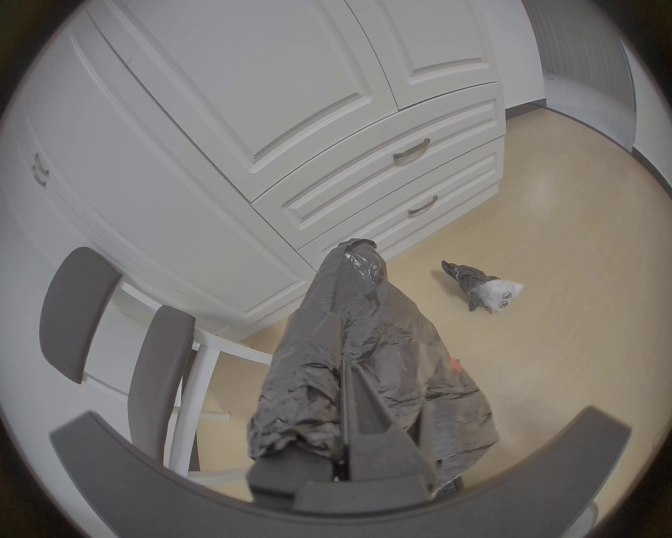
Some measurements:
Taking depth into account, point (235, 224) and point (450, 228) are 706 mm apart.
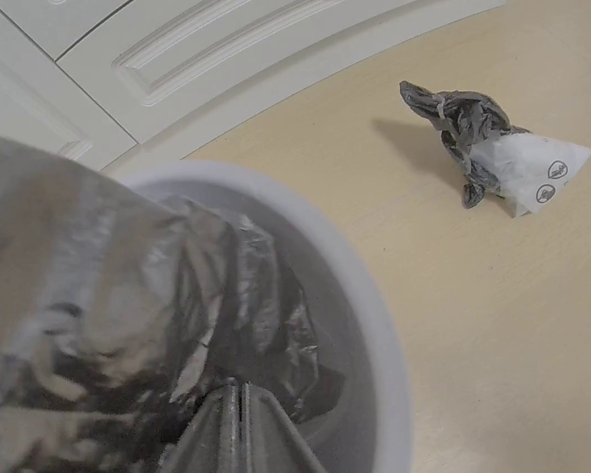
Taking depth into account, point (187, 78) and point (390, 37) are 354 mm apart.
